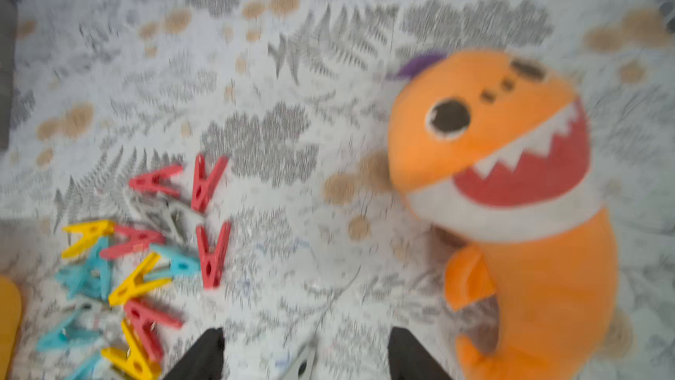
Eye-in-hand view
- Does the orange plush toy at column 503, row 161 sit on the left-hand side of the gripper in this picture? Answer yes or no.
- no
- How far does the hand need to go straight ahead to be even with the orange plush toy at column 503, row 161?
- 2.8 inches
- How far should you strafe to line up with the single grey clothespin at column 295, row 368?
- 0.3 inches left
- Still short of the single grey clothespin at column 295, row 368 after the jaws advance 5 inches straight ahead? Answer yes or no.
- no
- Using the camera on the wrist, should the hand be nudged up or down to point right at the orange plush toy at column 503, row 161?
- up
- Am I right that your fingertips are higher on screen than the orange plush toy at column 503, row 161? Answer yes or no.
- no
